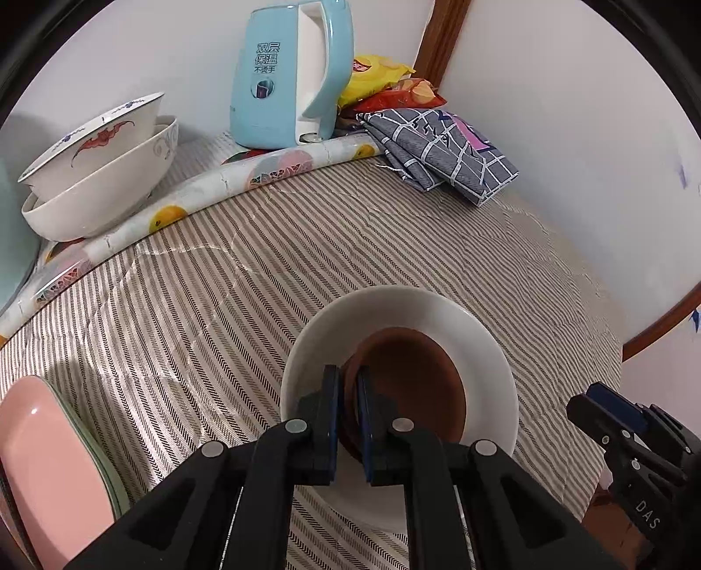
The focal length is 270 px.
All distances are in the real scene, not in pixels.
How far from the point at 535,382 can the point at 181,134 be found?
53.5cm

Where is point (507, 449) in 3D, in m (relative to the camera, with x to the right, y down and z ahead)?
(0.083, 0.074, 0.105)

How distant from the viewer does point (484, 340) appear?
139 mm

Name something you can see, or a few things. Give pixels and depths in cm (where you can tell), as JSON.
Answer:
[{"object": "brown bowls", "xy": [416, 386], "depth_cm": 13.2}, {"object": "striped cloth", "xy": [263, 285], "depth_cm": 19.5}, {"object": "white bowl", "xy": [394, 316], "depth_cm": 14.7}, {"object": "blue kettle", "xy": [289, 75]}]

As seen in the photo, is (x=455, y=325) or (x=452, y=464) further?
(x=455, y=325)

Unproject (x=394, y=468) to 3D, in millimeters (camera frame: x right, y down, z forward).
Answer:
(13, 46, 64)

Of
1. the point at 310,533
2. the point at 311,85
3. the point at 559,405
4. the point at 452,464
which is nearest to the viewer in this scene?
the point at 452,464

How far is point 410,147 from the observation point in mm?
283

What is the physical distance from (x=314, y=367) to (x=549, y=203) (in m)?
0.625

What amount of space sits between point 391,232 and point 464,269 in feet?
0.271

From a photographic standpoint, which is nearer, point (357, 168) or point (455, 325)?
point (455, 325)

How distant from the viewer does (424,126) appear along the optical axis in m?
0.319

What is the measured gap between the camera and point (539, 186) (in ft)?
1.455

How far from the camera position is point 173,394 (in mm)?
139

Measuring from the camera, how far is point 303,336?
116 millimetres

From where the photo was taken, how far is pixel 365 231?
0.250 m

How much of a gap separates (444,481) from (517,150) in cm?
65.9

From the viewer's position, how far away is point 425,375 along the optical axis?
0.133m
